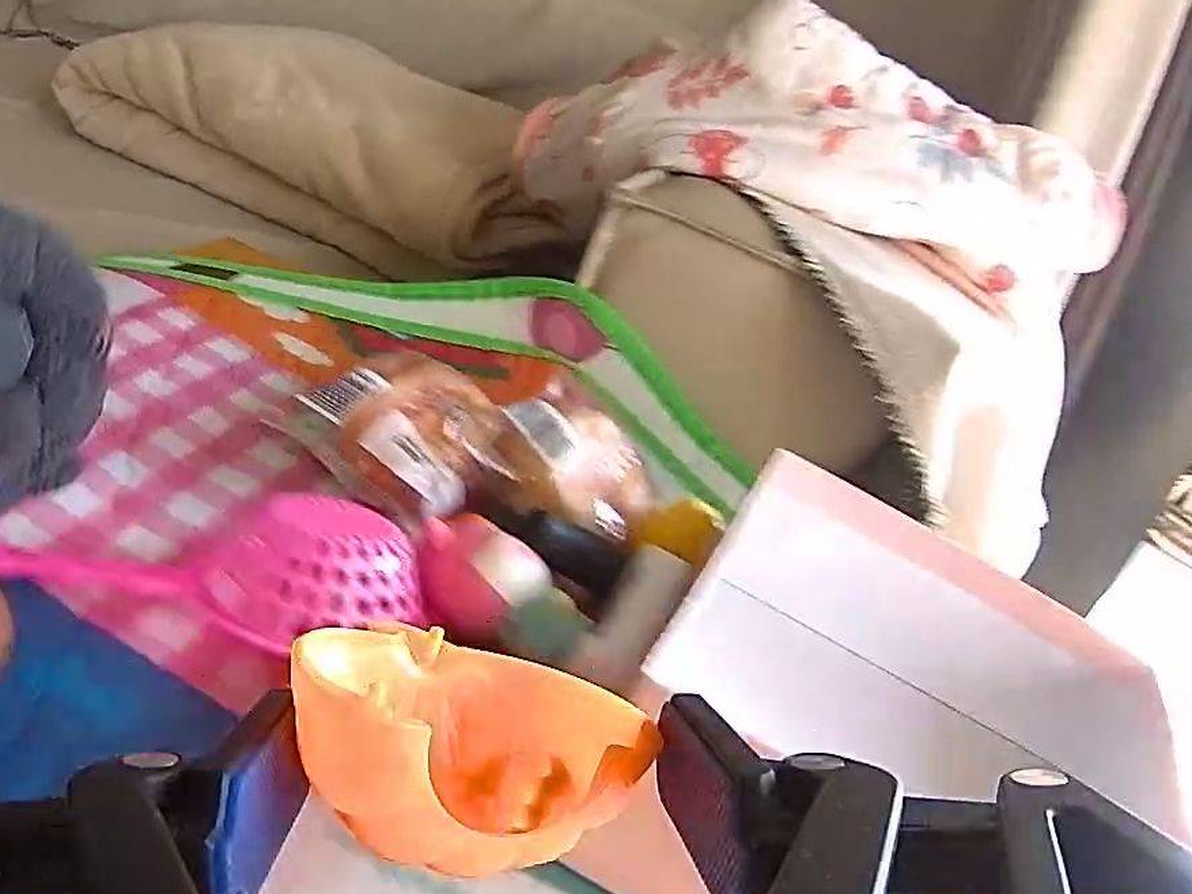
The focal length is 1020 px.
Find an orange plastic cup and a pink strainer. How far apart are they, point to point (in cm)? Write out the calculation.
Orange plastic cup: pixel (461, 761), depth ≈ 12.1 cm
Pink strainer: pixel (302, 565), depth ≈ 29.2 cm
Gap across the image ≈ 5.0 cm
Depth gap = 29.2 - 12.1 = 17.1 cm
Total distance = √(gap across the image² + depth gap²) = √(5.0² + 17.1²) = 17.8 cm
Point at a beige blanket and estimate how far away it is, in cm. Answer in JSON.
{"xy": [310, 131], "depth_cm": 76.8}
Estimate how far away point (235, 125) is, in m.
0.788
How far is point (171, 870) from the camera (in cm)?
7.4
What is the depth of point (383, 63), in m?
0.936
